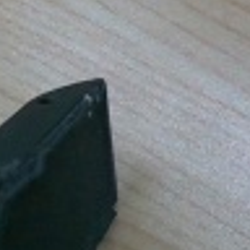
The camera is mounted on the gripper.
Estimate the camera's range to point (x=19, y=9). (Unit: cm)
13.2cm
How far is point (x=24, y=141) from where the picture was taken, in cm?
7.7cm
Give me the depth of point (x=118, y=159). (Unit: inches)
4.4in
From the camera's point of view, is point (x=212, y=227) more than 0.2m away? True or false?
false
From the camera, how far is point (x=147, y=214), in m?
0.106m
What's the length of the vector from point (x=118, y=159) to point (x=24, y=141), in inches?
1.4in
